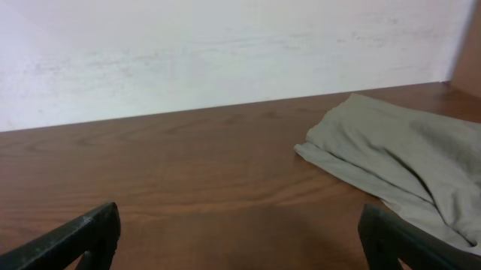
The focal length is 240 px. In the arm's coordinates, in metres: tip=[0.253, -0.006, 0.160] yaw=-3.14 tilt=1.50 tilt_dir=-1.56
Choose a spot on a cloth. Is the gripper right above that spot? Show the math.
Cloth: at (401, 151)
Where the gripper would land: below the picture
Gap right in the picture ≈ 0.227 m
Gap up in the picture ≈ 0.247 m
Picture right, in the arm's axes = (cos(yaw), sin(yaw)) = (cos(-3.14), sin(-3.14)) = (-1.000, -0.002)
Picture up, in the arm's axes = (-sin(yaw), cos(yaw)) = (0.002, -1.000)
Move = gap right × picture right + gap up × picture up = 0.227 × (-1.000, -0.002) + 0.247 × (0.002, -1.000) = (-0.227, -0.247) m
New position = tip + move = (0.253, -0.006) + (-0.227, -0.247) = (0.026, -0.253) m
Distance to move = √((-0.227)² + (-0.247)²) = 0.335 m
Lined up (within 0.02 m)? 0.335 ≥ 0.02, so no
